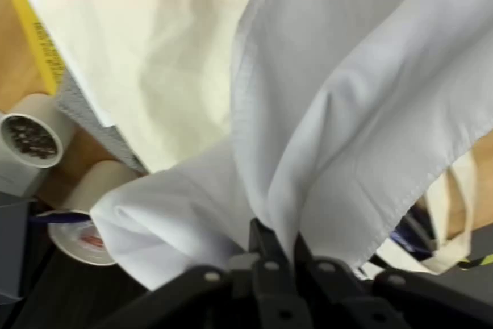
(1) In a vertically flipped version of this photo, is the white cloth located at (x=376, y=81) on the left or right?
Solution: right
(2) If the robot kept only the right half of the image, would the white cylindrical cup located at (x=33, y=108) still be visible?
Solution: no
